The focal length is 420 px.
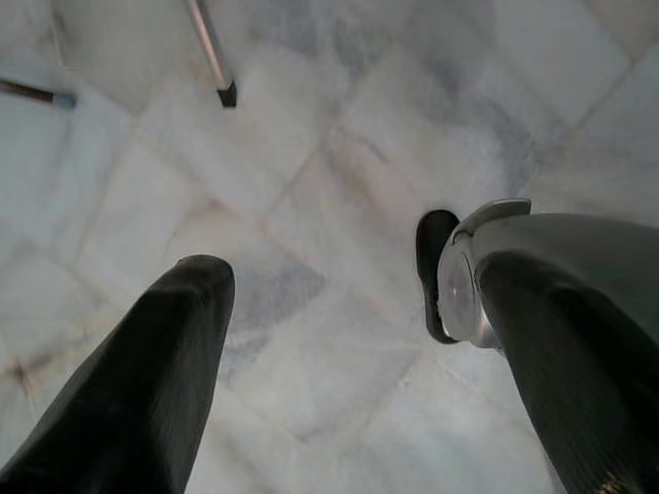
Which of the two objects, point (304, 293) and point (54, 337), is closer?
point (304, 293)

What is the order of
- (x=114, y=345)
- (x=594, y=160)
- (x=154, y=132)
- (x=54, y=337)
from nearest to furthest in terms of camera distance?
(x=114, y=345) → (x=594, y=160) → (x=154, y=132) → (x=54, y=337)

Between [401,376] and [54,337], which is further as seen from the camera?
[54,337]

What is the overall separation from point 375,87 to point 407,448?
0.549m

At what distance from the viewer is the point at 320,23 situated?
0.605 metres

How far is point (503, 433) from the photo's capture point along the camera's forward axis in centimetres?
62.4

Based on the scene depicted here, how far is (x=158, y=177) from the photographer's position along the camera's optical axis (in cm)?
66.9

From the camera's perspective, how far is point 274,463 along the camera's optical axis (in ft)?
2.253

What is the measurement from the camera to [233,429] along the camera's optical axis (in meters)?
0.692

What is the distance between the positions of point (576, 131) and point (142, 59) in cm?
65.2

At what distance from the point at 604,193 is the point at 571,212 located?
0.161ft

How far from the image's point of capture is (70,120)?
68.2 centimetres

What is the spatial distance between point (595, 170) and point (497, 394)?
1.147 feet

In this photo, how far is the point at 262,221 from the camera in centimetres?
65.1

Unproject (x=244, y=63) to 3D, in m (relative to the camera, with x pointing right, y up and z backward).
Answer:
(-0.133, 0.277, -0.626)

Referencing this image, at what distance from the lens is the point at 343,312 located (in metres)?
0.645

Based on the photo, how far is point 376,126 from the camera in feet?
1.999

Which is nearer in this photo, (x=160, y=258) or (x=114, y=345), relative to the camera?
(x=114, y=345)

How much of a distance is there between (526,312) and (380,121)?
56.4 centimetres

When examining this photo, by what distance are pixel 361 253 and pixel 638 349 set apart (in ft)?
1.876

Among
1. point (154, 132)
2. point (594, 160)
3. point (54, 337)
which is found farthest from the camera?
point (54, 337)

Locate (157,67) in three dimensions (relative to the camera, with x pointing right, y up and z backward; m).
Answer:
(-0.274, 0.281, -0.648)

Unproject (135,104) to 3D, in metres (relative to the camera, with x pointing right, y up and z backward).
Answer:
(-0.314, 0.227, -0.661)
